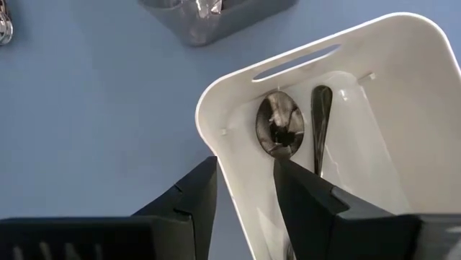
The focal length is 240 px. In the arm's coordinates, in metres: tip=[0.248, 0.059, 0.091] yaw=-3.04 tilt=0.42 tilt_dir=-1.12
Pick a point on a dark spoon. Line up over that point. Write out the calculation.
Dark spoon: at (280, 130)
Spot straight below the gripper: (258, 156)
Error right in the picture: about 0.017 m
Error up in the picture: about 0.021 m
Picture right, in the arm's axes = (cos(yaw), sin(yaw)) = (cos(-3.04), sin(-3.04)) = (-0.995, -0.101)
Picture up, in the arm's axes = (-sin(yaw), cos(yaw)) = (0.101, -0.995)
Move = error right * picture right + error up * picture up = 0.017 * (-0.995, -0.101) + 0.021 * (0.101, -0.995) = (-0.015, -0.023) m
New position = tip + move = (0.248, 0.059) + (-0.015, -0.023) = (0.233, 0.036) m
Distance to move = sqrt((-0.015)^2 + (-0.023)^2) = 0.027 m
Already lined up (within 0.02 m)? 0.027 >= 0.02, so no
